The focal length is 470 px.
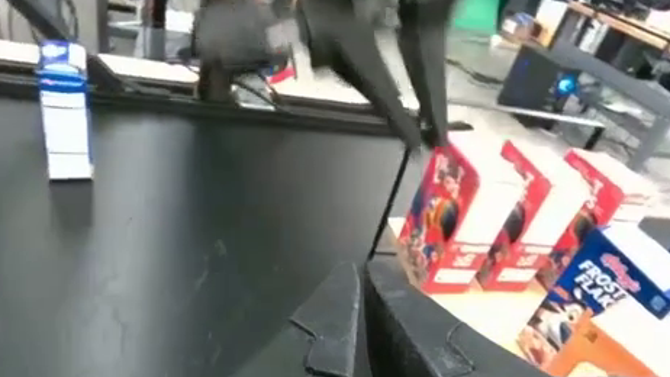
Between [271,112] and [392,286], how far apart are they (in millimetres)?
642

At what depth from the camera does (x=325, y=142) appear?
2.319 ft

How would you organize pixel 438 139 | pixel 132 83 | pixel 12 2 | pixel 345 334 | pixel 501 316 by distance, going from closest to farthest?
pixel 345 334
pixel 438 139
pixel 501 316
pixel 12 2
pixel 132 83

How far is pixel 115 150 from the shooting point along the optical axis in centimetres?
55.7

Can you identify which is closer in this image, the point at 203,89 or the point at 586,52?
the point at 203,89

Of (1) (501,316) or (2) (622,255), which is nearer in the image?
(2) (622,255)

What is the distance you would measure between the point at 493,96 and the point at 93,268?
3925 mm

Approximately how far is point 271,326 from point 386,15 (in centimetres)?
26.6

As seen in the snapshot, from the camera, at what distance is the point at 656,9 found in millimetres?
3455

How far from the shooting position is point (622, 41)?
3.551m

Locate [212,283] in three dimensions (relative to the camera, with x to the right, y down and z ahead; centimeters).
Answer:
(-11.0, 8.5, 41.9)

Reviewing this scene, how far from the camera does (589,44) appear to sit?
12.478 feet

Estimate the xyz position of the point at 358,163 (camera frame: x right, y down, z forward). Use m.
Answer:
(0.034, -0.036, 0.679)

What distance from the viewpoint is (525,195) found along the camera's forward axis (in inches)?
15.62

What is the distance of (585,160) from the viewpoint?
0.432 m

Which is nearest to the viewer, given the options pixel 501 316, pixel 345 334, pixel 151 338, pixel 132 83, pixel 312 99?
pixel 345 334

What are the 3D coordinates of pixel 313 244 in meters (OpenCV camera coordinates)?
(-0.023, 0.060, 0.502)

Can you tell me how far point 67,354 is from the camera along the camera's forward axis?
12.91 inches

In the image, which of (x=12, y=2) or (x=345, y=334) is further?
(x=12, y=2)

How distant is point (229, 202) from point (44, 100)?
0.668 ft

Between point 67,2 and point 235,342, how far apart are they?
157.8cm

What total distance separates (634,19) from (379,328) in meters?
4.117

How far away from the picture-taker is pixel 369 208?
58.6cm
